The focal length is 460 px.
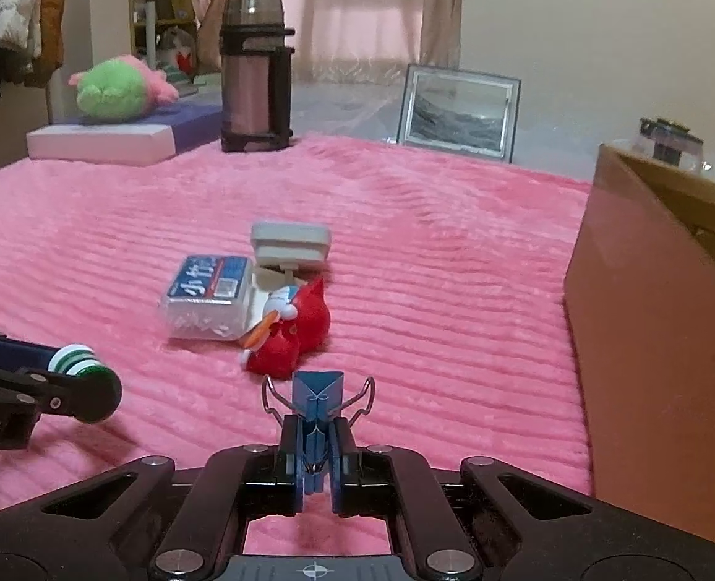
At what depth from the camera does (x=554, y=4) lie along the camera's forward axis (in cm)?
107.5

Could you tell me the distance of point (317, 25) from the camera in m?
1.97

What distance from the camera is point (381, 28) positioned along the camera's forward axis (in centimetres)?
191.6

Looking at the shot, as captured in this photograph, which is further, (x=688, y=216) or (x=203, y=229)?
(x=203, y=229)

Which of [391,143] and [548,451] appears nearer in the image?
[548,451]

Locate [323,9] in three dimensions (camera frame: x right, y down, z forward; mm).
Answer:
(-128, -1342, 1919)

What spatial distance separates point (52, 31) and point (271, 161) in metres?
1.09

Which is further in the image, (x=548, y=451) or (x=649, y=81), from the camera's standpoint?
(x=649, y=81)

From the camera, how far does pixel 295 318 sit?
0.917ft

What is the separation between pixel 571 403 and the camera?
26.6 centimetres

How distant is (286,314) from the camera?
0.27 m

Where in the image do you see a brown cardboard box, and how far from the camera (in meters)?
[687, 323], 0.147 meters

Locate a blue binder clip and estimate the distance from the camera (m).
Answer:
(317,409), 0.128 m

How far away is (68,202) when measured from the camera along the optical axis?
0.54 meters

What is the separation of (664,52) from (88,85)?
149.6 centimetres

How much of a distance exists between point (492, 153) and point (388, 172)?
0.976 feet

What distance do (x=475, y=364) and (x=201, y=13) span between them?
97.22 inches

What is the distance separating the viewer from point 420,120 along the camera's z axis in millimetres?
820

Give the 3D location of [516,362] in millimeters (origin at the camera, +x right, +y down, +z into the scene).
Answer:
(108, 47, 299)
